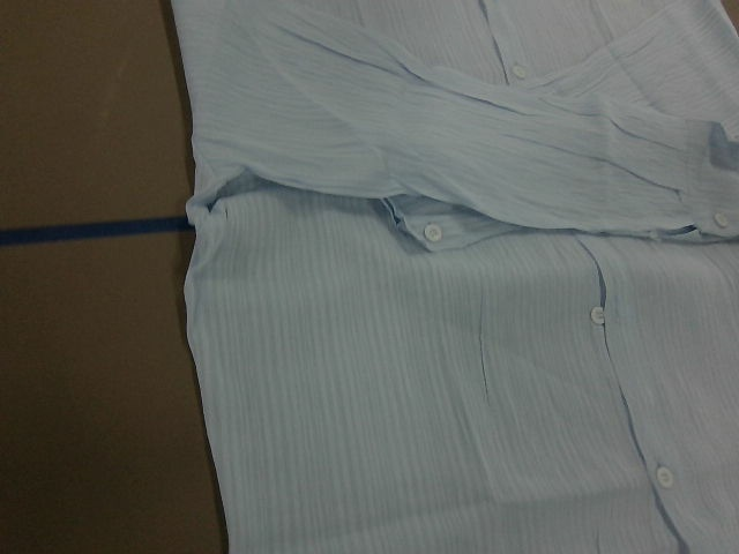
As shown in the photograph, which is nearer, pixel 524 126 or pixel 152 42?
pixel 152 42

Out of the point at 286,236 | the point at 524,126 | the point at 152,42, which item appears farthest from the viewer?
the point at 524,126

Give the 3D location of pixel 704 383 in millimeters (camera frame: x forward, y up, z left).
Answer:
(371, -72, -232)

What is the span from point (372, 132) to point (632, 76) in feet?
0.886

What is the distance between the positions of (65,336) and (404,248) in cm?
19.8

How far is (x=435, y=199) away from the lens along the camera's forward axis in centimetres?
35.9

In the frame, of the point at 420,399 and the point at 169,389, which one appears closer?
the point at 169,389

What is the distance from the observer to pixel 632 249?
396 millimetres

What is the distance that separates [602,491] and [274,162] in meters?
0.286

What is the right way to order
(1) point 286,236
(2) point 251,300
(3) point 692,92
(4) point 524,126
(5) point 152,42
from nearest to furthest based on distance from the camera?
1. (2) point 251,300
2. (1) point 286,236
3. (5) point 152,42
4. (4) point 524,126
5. (3) point 692,92

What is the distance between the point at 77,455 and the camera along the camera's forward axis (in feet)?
0.845

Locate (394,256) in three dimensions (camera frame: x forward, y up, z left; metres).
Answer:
(0.342, 0.015, -0.015)

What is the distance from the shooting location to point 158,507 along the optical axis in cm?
25.9

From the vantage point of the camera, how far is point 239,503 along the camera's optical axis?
268mm

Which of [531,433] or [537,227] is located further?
[537,227]

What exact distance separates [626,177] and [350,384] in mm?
282

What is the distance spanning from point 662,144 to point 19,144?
0.470 metres

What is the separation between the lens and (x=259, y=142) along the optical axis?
0.350m

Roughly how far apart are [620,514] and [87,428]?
30.1 centimetres

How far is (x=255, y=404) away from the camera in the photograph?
0.288 metres

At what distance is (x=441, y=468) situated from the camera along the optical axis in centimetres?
30.1

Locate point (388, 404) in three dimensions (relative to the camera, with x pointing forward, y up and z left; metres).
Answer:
(0.306, -0.071, -0.011)

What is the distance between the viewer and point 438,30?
437 mm
